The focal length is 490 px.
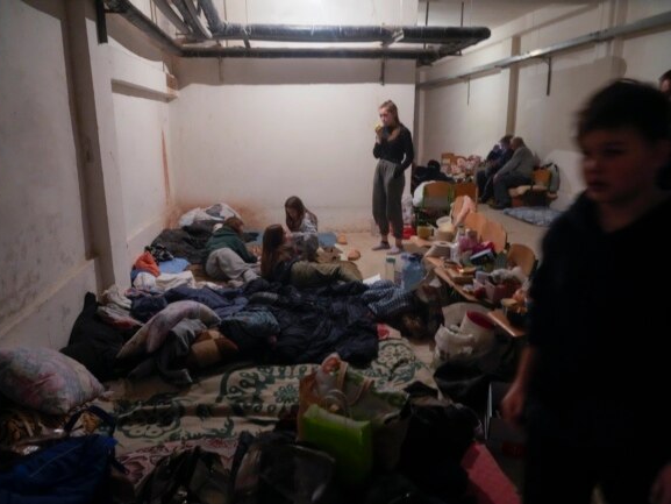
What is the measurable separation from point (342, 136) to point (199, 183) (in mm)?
1971

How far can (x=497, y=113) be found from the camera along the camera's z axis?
9237mm

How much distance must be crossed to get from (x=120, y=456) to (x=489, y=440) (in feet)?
5.20

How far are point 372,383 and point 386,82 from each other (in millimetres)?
5127

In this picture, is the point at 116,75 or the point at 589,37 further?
the point at 589,37

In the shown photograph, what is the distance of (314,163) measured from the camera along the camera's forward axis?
20.9 feet

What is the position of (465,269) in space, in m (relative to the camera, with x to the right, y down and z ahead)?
(0.83, 0.11, 3.12)

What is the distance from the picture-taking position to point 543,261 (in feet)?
3.70

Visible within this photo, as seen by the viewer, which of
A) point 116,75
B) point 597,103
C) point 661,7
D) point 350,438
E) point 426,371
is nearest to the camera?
point 597,103

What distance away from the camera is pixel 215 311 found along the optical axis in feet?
11.2

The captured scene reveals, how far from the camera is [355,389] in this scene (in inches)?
72.5

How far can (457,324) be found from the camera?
283cm

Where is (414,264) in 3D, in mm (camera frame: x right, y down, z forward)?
(597, 97, 3692)

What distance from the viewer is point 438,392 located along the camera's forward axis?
2522 millimetres

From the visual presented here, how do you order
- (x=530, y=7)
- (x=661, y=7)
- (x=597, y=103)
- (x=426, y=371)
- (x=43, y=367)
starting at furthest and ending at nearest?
(x=530, y=7)
(x=661, y=7)
(x=426, y=371)
(x=43, y=367)
(x=597, y=103)

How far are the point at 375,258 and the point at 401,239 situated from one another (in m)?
0.47

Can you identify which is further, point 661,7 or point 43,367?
point 661,7

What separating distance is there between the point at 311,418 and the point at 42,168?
2232mm

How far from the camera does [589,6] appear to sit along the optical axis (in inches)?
260

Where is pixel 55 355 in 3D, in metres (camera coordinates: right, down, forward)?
(-1.42, 0.52, 2.42)

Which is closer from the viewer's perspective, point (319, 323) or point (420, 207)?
point (319, 323)

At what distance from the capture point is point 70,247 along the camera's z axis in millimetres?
3137

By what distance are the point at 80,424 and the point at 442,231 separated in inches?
112
